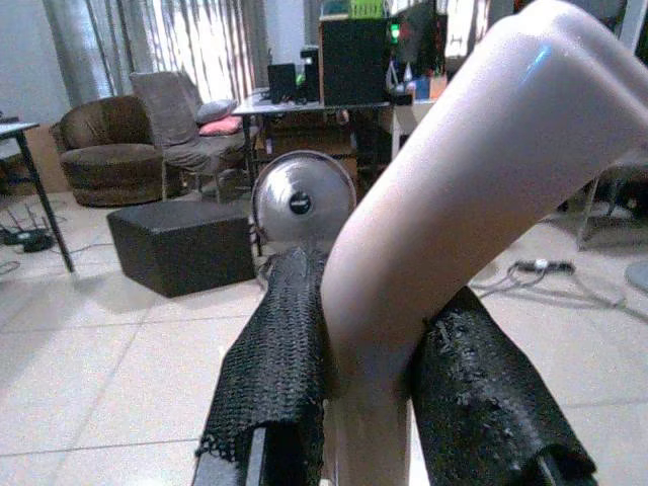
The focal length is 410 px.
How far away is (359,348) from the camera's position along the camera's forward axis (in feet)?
0.237

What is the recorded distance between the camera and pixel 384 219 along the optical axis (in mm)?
67

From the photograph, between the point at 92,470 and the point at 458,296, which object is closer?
the point at 458,296

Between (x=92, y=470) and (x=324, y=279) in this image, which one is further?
(x=92, y=470)

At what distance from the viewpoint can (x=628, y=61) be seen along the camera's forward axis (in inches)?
2.51

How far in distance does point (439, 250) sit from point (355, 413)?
38mm

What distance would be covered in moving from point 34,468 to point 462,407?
1.240 meters

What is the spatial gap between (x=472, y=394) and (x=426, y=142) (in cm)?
3.8

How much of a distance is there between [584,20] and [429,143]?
0.030 meters

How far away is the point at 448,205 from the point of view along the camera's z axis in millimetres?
62

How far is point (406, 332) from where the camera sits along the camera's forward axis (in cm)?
7.0

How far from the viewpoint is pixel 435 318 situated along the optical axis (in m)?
0.070

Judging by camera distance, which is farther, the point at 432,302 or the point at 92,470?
the point at 92,470

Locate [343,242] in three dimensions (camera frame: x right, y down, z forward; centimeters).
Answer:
(0.3, 0.1, 7.5)

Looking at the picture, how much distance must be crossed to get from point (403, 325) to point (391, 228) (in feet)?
0.055

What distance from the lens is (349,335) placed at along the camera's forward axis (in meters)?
0.072

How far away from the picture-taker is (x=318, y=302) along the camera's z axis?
0.247 ft

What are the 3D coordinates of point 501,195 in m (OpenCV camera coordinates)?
(0.026, -0.006, 0.061)

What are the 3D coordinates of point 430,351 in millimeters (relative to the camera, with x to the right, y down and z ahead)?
(17, 19, 67)

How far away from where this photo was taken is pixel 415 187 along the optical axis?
0.064 m
